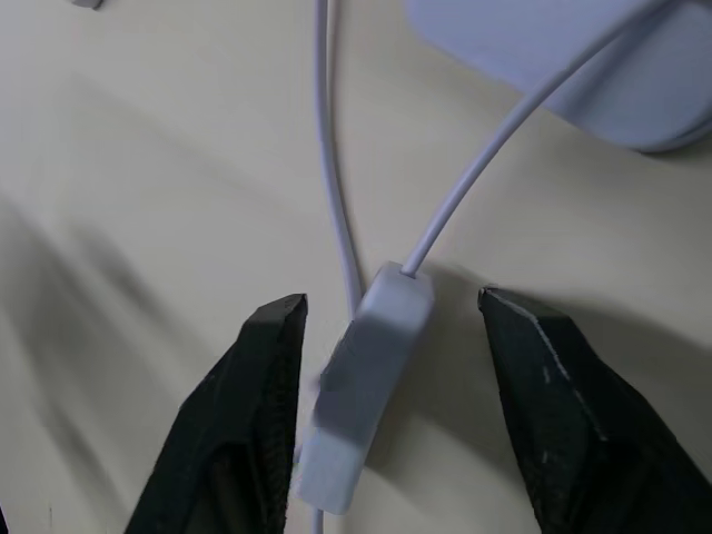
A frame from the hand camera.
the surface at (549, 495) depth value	7cm
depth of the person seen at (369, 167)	not in view
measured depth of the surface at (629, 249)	9cm
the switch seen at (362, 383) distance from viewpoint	9cm
